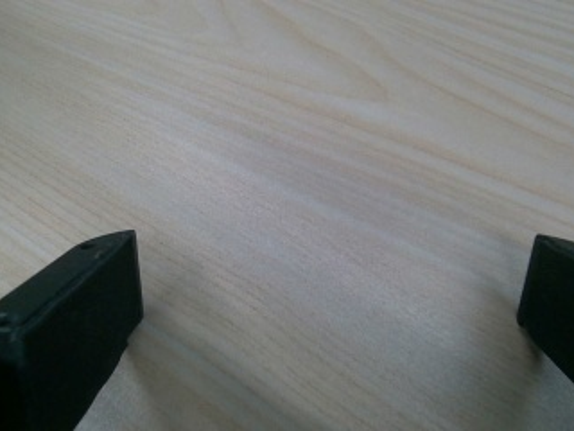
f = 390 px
please estimate depth for the spot at pixel (244,29)
(Unit: millimeters)
=> Approximately 144 millimeters
Tell me how far into the scene the spot at pixel (452,304) sits, measured from the camera. (Unit: millimeters)
=> Approximately 98 millimeters
Is the camera more than 280 millimeters away from the spot at pixel (56,148)?
=> No
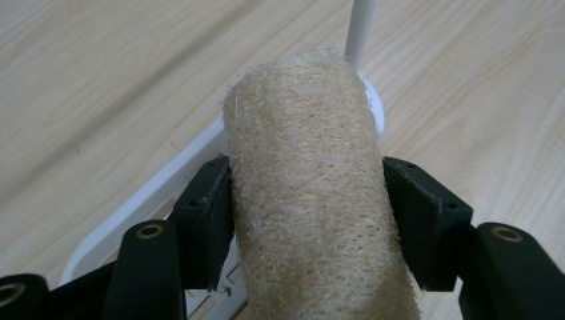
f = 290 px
please estimate depth for the spot at pixel (40,66)
(Unit: millimeters)
=> Approximately 175 millimeters
Tell me how far into the scene the spot at pixel (95,211) sits, measured from the camera. (Unit: millimeters)
=> Approximately 141 millimeters
Is the camera more than 77 millimeters away from the spot at pixel (199,155)?
=> Yes
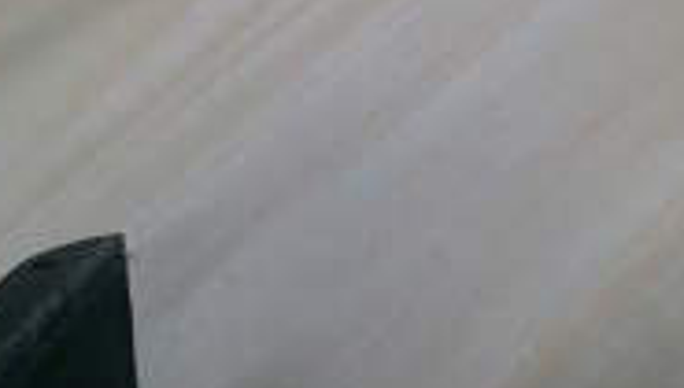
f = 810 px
please estimate depth for the spot at pixel (449,282)
(Unit: millimeters)
=> Approximately 129 millimeters
Tell me how far into the scene the spot at pixel (678,197) sits, measured from the camera. (Unit: millimeters)
=> Approximately 134 millimeters
Is the camera more than 190 millimeters away from the spot at pixel (597,142)?
=> No
